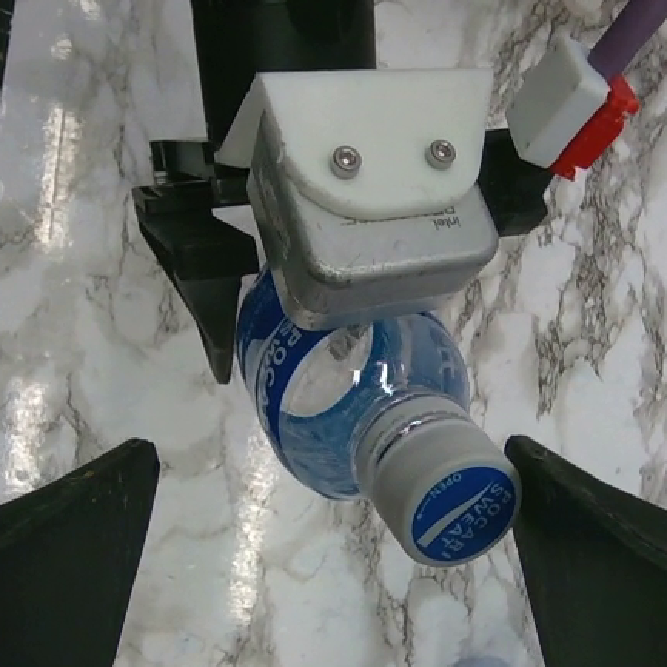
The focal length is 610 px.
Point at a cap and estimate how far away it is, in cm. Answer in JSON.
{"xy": [441, 484], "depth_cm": 12.0}
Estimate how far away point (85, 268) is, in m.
0.36
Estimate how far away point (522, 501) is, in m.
0.13
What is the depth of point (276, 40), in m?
0.17
